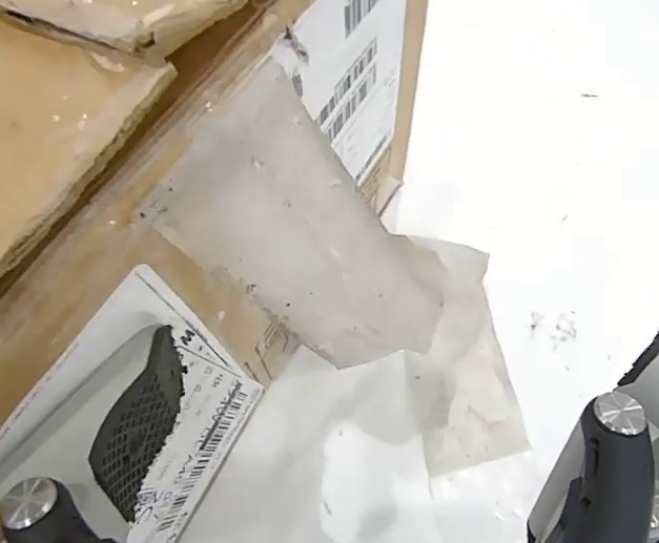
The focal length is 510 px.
So how far away from us is point 266,536 in this picture? [mm] A rough figure will do. Don't use digits.
Answer:
Two hundred twelve millimetres.
So how far away from us is point 467,395 in this picture? [mm] A rough figure will do. Don't use digits.
Answer:
Two hundred thirty-one millimetres.
So how far away from us is point 594,113 in this picture? [mm] A rough figure will do. Don't use digits.
Answer:
Three hundred two millimetres.
So how far away from us is point 613,350 in this picture? [mm] A rough figure will do. Don't use digits.
Answer:
Two hundred thirty-two millimetres.
So how far away from us is point 513,453 in this picture? [mm] A rough figure will do. Don't use digits.
Answer:
Two hundred sixteen millimetres.
So how far away from us is point 329,521 in this picture? [mm] A rough figure will do. Don't use digits.
Answer:
Two hundred twelve millimetres.
Range to point 347,542? [mm] A rough figure will do. Don't use digits.
Answer:
Two hundred eight millimetres.
How far apart are point 347,542 and point 613,350 in real space, point to point? [mm] A rough figure will do. Don't use digits.
Answer:
One hundred fifty-two millimetres.
